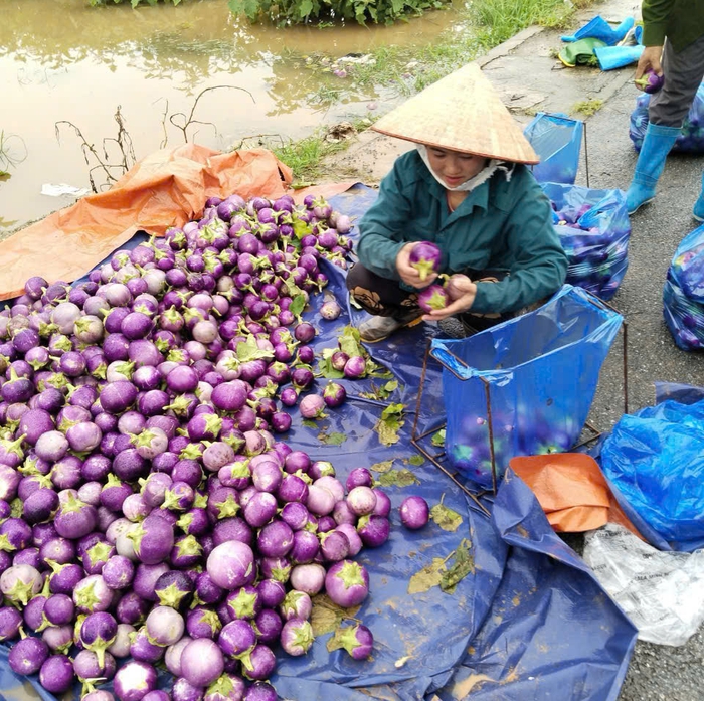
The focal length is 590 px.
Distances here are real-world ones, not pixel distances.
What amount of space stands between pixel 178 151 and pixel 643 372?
3268 mm

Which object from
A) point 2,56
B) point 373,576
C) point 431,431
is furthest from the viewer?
point 2,56

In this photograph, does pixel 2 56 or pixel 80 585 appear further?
pixel 2 56

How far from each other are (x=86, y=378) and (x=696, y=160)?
14.2 ft

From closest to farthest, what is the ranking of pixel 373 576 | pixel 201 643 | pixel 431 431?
1. pixel 201 643
2. pixel 373 576
3. pixel 431 431

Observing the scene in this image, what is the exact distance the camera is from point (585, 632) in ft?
5.79

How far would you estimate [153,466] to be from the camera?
2.05 m

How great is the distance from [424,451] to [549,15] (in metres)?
7.30

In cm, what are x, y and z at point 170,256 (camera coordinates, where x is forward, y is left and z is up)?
(305, 93, 48)

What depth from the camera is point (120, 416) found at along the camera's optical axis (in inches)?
88.1

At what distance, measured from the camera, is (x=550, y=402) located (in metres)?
2.07

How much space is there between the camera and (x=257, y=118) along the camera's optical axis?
19.8 feet

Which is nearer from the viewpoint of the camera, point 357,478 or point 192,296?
point 357,478

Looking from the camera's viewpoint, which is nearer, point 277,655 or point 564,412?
point 277,655

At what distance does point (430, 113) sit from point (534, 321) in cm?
85

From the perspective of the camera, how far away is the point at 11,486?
2033mm

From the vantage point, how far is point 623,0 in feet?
27.5

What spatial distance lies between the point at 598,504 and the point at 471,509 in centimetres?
44

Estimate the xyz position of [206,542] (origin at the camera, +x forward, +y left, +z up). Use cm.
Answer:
(188, 46, -61)

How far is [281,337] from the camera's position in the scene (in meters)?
2.83

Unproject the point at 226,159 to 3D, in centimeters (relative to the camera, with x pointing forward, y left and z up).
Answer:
(412, 87, 133)

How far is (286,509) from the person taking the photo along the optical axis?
6.32 ft

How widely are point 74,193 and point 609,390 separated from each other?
4.18 metres
